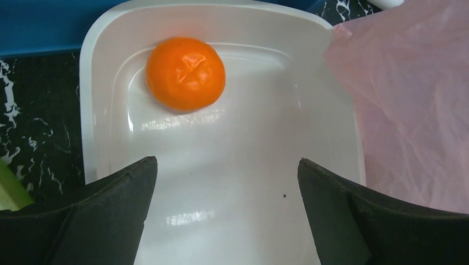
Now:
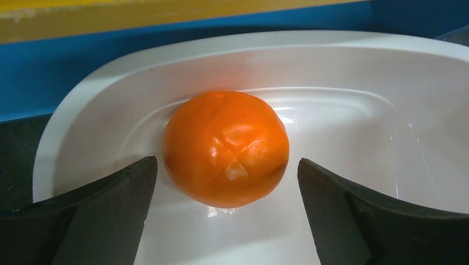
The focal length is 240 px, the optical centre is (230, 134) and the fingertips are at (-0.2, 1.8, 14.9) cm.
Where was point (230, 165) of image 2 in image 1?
[187, 74]
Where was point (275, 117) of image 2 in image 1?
[218, 56]
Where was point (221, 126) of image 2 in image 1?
[183, 52]
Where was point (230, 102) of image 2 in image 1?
[189, 41]
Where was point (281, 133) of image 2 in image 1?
[220, 65]
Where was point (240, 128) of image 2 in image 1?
[195, 54]
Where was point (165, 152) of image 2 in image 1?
[146, 78]
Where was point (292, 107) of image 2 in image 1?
[231, 59]
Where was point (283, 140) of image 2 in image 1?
[222, 69]
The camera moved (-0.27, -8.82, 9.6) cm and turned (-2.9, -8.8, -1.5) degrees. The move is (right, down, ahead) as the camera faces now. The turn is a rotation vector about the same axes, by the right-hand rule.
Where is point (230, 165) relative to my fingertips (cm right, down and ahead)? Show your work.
In image 1: (187, 74)
Lens distortion: small
Corrected for the turn = (187, 74) rotated by (2.9, 8.8, 1.5) degrees = (226, 61)
Shift in y = 61 − 165 = -104 px
Pixels from centre = 61 − 134 = -73 px
Depth = (focal length × move down − pixels from centre × move ahead) / shift = (240 × (-8.82) − (-73) × 9.6) / (-104) = (-2116.8 − (-700.8)) / (-104) = -1416 / (-104) = 13.6 cm
Right of the camera = (x − centre x) × depth / focal length = (230 − 230) × 13.6 / 240 = 0.0 cm
Down from the camera = (y − centre y) × depth / focal length = (165 − 134) × 13.6 / 240 = 1.8 cm
Offset = (right, down, depth) − fingertips = (0.0, 1.8, 13.6) − (-0.2, 1.8, 14.9) = (0.2, 0.0, -1.3) cm
Between the fingers? yes
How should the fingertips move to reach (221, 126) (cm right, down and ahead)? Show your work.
In image 1: (183, 52)
Lens distortion: small
Corrected for the turn = (183, 52) rotated by (2.9, 8.8, 1.5) degrees = (222, 39)
Shift in y = 39 − 126 = -87 px
Pixels from centre = 39 − 134 = -95 px
Depth = (focal length × move down − pixels from centre × move ahead) / shift = (240 × (-8.82) − (-95) × 9.6) / (-87) = (-2116.8 − (-912)) / (-87) = -1204.8 / (-87) = 13.8 cm
Right of the camera = (x − centre x) × depth / focal length = (221 − 230) × 13.8 / 240 = -0.5 cm
Down from the camera = (y − centre y) × depth / focal length = (126 − 134) × 13.8 / 240 = -0.5 cm
Offset = (right, down, depth) − fingertips = (-0.5, -0.5, 13.8) − (-0.2, 1.8, 14.9) = (-0.3, -2.3, -1.1) cm
Between the fingers? no
